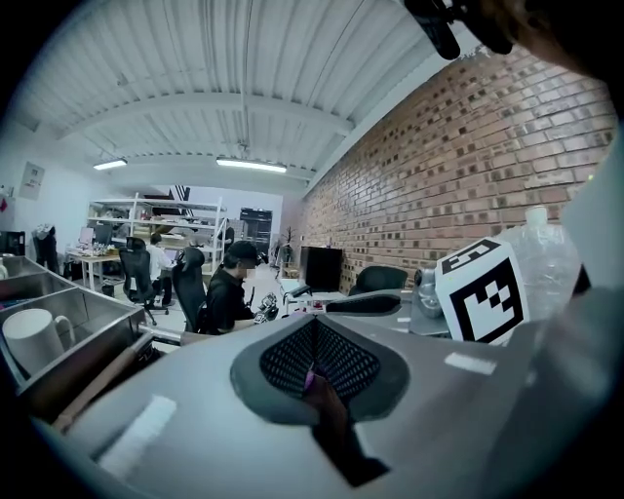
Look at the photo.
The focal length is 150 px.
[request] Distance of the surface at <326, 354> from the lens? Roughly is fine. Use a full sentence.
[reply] In this image, the depth of the surface at <326, 354> is roughly 8 centimetres.
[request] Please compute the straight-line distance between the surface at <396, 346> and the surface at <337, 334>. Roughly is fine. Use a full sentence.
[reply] The actual distance between the surface at <396, 346> and the surface at <337, 334> is close to 3 centimetres.
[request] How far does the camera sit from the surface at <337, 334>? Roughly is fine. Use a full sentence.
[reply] In this image, the depth of the surface at <337, 334> is roughly 8 centimetres.
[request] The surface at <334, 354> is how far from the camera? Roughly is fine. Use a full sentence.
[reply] The camera is separated from the surface at <334, 354> by 8 centimetres.
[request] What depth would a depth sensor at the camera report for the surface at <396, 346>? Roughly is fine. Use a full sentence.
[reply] The surface at <396, 346> is at a depth of 6 centimetres.
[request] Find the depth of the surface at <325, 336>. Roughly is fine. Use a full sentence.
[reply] The distance between the lens and the surface at <325, 336> is 9 centimetres.
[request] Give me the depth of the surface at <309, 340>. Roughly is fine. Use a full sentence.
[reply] The surface at <309, 340> has a depth from the camera of 9 centimetres.
